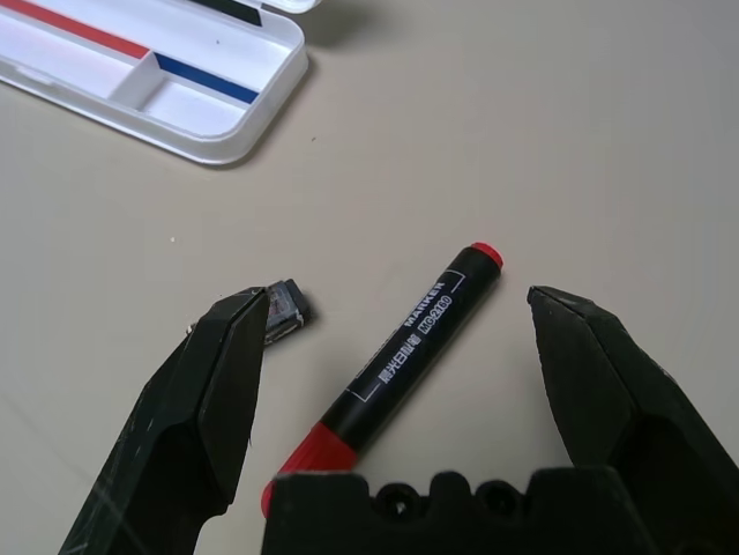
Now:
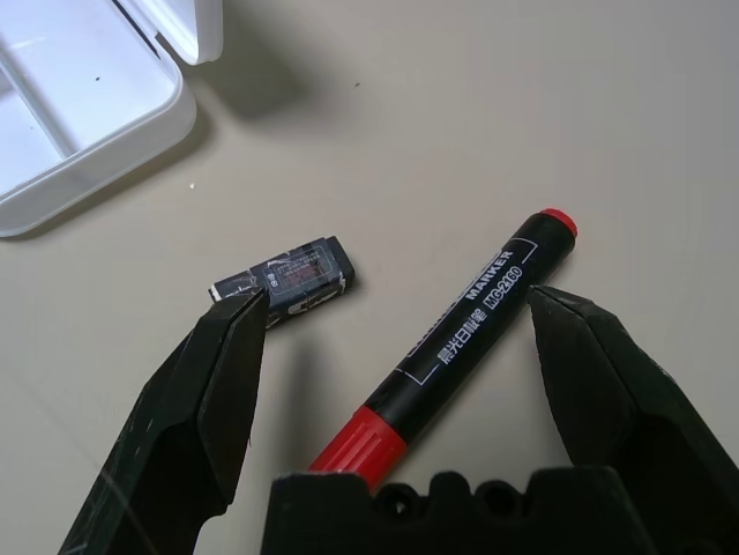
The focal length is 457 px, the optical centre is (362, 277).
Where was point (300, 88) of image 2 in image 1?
[263, 147]
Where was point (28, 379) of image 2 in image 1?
[37, 415]
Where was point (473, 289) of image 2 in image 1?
[411, 317]
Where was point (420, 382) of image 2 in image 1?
[364, 399]
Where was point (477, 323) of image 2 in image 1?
[412, 346]
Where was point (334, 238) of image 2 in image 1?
[291, 281]
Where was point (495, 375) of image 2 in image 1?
[433, 390]
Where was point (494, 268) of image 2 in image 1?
[428, 298]
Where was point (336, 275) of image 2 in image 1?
[293, 313]
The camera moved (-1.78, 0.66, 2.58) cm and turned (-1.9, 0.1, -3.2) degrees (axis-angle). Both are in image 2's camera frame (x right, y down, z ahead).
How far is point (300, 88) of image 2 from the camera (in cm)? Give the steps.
In image 1: (263, 147)
Lens distortion: small
With the camera's turn undone = (263, 147) rotated by (1.9, -0.1, 3.2) degrees = (269, 125)
Disparity in y = 125 - 88 = 37 px
Pixels from centre = 125 - 277 = -152 px
Depth = (focal length × move down - pixels from centre × move ahead) / disparity = (457 × 0.66 - (-152) × 2.58) / 37 = (301.62 - (-392.16)) / 37 = 693.78 / 37 = 18.8 cm
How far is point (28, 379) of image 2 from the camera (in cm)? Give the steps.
In image 1: (37, 415)
Lens distortion: small
With the camera's turn undone = (37, 415) rotated by (1.9, -0.1, 3.2) degrees = (32, 381)
Disparity in x = 32 - 28 = 4 px, too small to triangulate
Depth by eye ≈ 13.0 cm
